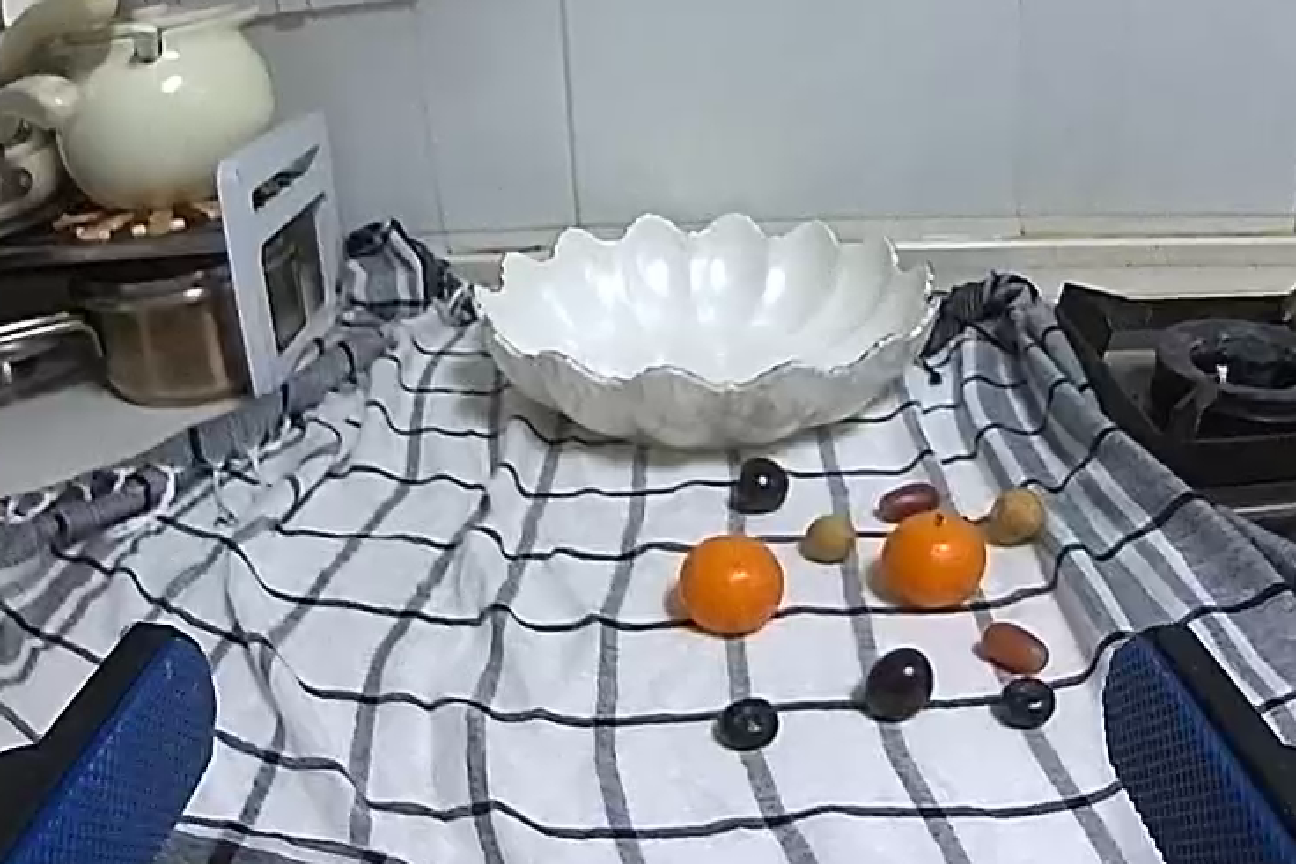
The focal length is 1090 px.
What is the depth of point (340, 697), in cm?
41.4
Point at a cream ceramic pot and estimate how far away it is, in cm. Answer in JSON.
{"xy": [147, 99], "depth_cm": 63.3}
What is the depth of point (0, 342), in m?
0.650
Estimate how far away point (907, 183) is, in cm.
80.1
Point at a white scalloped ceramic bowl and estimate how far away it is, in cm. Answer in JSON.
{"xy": [666, 338], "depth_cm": 74.1}
